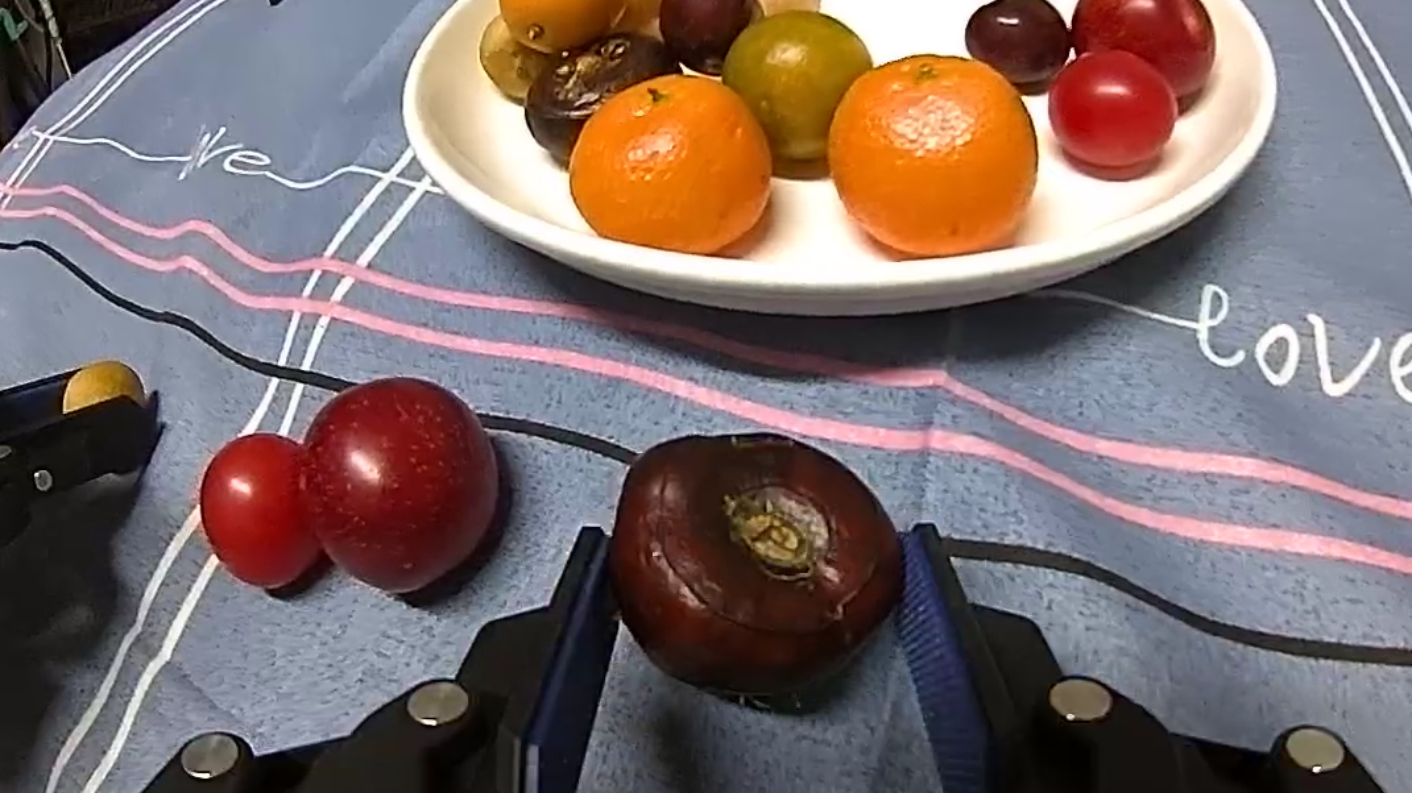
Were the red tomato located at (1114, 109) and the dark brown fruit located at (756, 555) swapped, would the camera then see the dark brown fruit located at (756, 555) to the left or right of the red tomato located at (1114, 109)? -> right
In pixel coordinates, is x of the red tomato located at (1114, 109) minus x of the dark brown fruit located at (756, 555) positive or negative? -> positive
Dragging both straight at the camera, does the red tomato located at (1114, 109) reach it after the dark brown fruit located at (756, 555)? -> yes
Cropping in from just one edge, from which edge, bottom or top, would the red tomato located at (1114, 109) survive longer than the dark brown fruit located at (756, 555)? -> bottom
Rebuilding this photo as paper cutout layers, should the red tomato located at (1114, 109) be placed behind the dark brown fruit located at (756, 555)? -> yes
